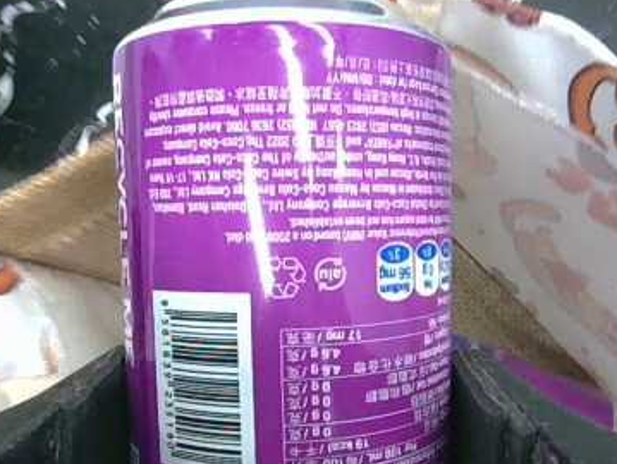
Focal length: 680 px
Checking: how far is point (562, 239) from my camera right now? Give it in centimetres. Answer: Roughly 21.7 cm
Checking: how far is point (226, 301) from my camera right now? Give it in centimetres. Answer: Roughly 10.7 cm
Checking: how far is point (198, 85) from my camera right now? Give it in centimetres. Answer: Roughly 10.7 cm
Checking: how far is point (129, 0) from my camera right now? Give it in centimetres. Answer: Roughly 35.0 cm
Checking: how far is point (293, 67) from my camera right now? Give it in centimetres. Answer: Roughly 10.5 cm
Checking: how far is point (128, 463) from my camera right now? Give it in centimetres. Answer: Roughly 13.6 cm
